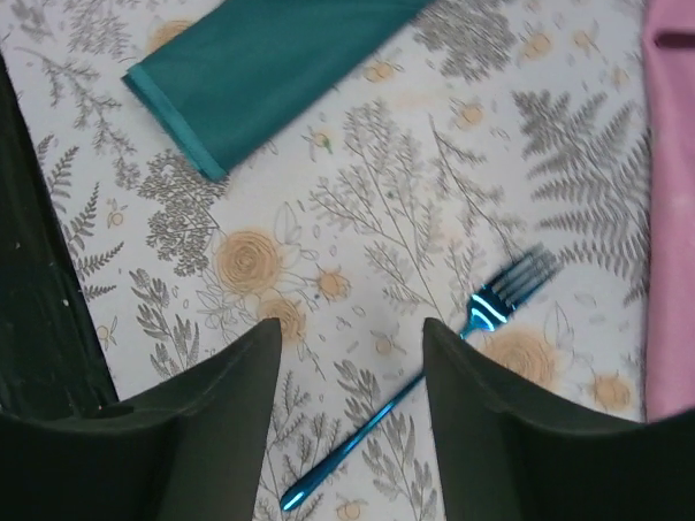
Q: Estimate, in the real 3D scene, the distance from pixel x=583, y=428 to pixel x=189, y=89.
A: Approx. 0.271 meters.
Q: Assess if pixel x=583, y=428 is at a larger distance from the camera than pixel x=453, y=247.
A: No.
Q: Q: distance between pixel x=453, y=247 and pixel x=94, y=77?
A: Approx. 0.258 meters.
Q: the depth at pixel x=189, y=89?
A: Approx. 0.267 meters.
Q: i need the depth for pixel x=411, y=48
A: Approx. 0.281 meters.
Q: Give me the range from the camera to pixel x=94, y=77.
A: Approx. 0.301 meters.
